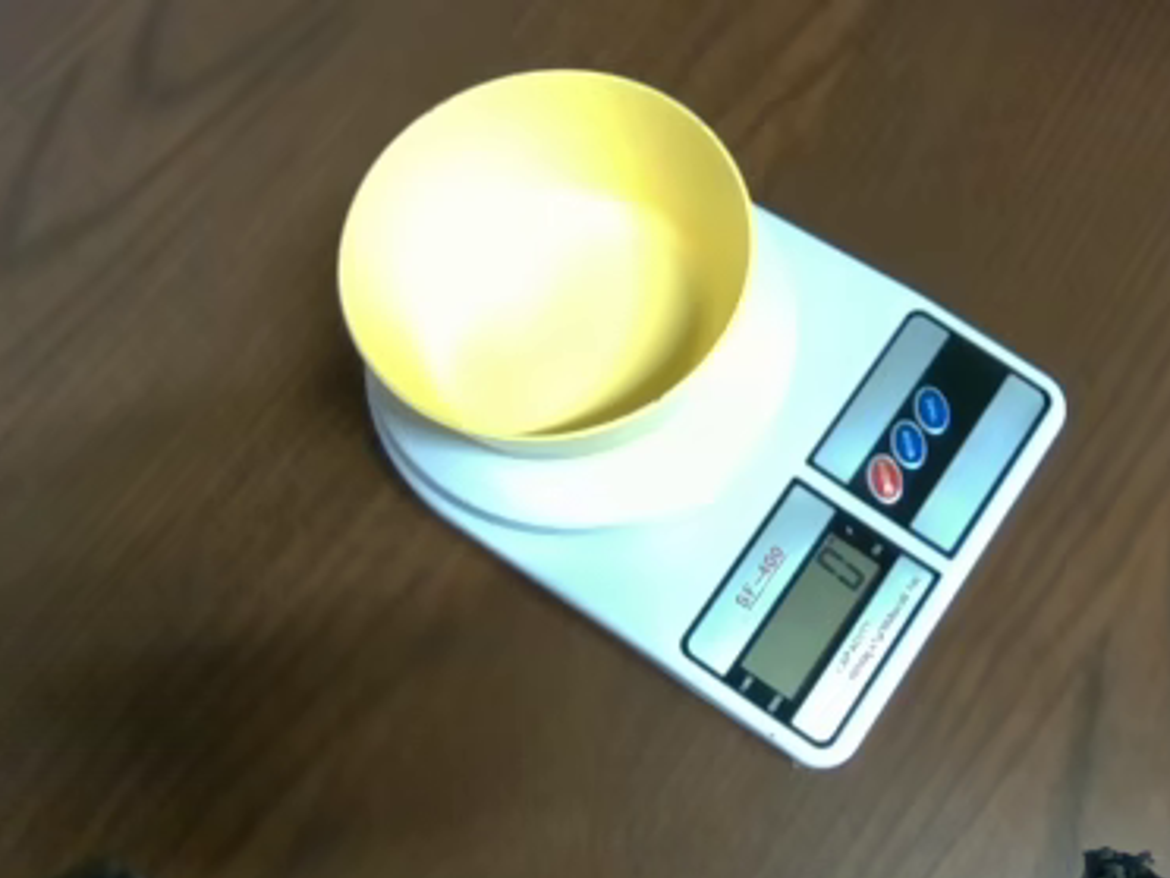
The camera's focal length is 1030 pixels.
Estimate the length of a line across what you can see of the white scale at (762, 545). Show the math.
Real span ≈ 15.0 cm
Edges: (583, 610), (825, 246)
Span in pixels = √((825 − 583)² + (610 − 246)²) = 437 px
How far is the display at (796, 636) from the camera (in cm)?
32.9
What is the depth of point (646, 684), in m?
0.333
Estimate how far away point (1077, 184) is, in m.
0.376
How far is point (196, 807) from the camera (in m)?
0.333
